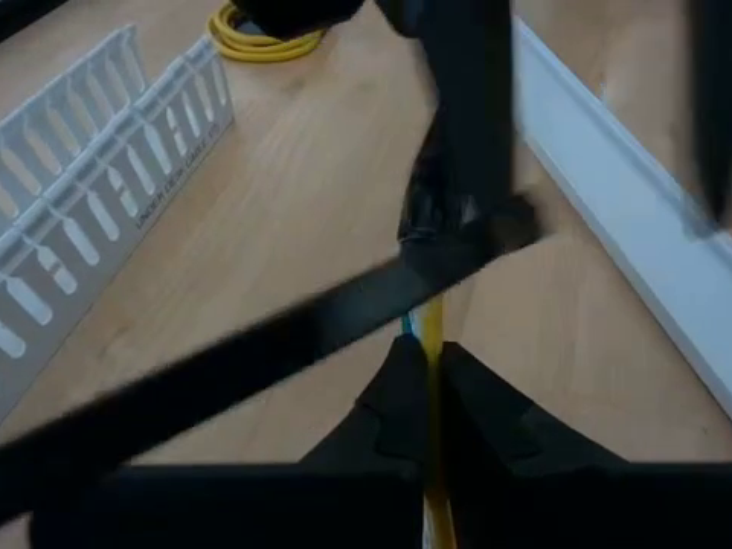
The spot at (130, 192) is further than the yellow coil seen at (266, 31) by how much? The spot at (130, 192) is 7.3 cm farther back.
what depth is the spot at (557, 221) at 23.1 cm or so.
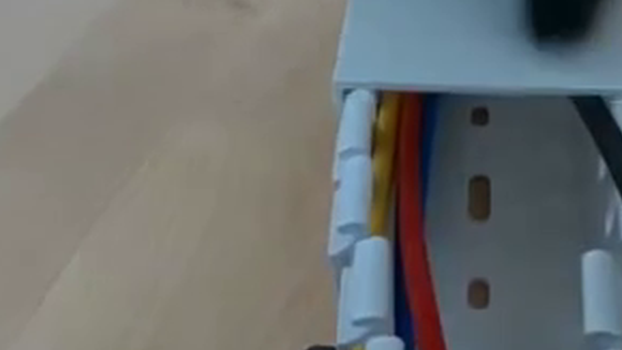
The spot at (206, 65) is further than the spot at (580, 342) by how much? The spot at (206, 65) is 7.1 cm farther back.
what depth is the spot at (37, 312) at 14.6 cm or so.
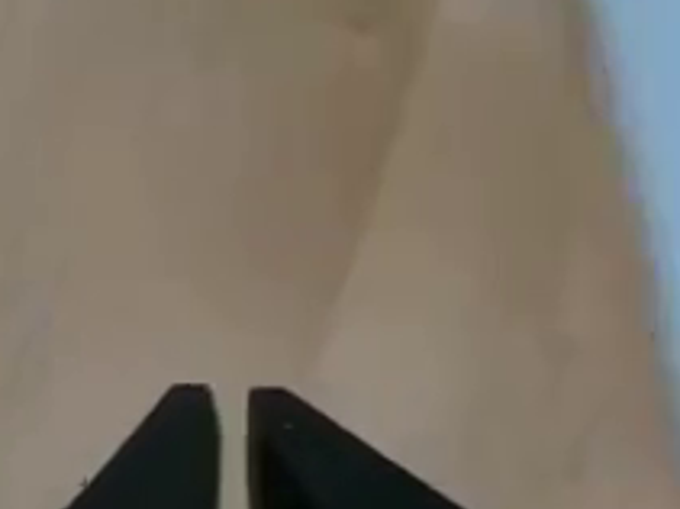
what depth is the spot at (98, 66) at 21.2 cm or so.
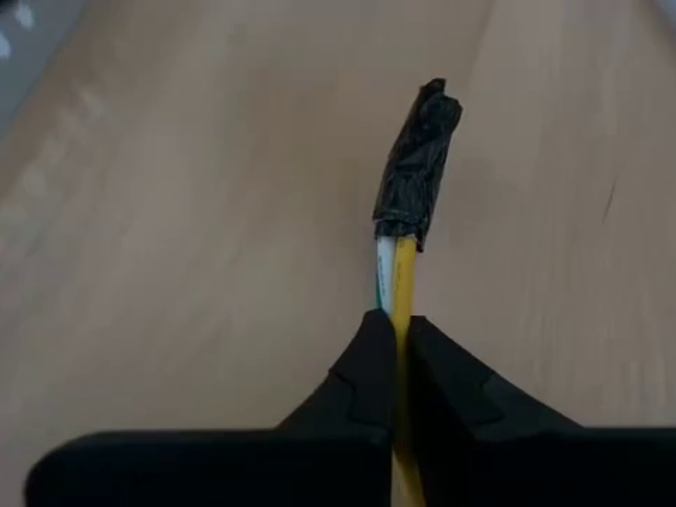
what depth is the spot at (507, 171) at 14.5 cm or so.
